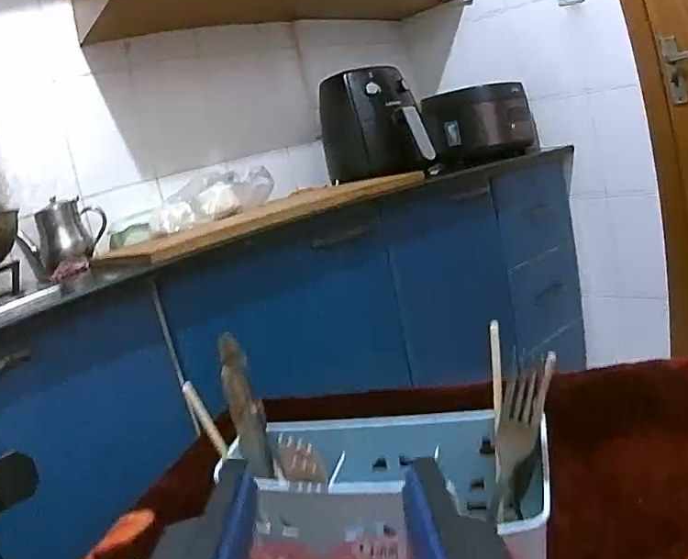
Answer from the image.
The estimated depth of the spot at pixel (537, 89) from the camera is 153 cm.
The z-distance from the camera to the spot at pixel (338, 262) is 102 cm.
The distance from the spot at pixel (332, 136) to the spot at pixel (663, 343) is 110 cm.
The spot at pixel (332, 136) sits 140 cm from the camera.
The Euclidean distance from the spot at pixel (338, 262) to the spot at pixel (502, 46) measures 100 cm.
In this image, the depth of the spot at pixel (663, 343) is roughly 145 cm.
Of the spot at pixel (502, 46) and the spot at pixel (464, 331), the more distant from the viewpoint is the spot at pixel (502, 46).
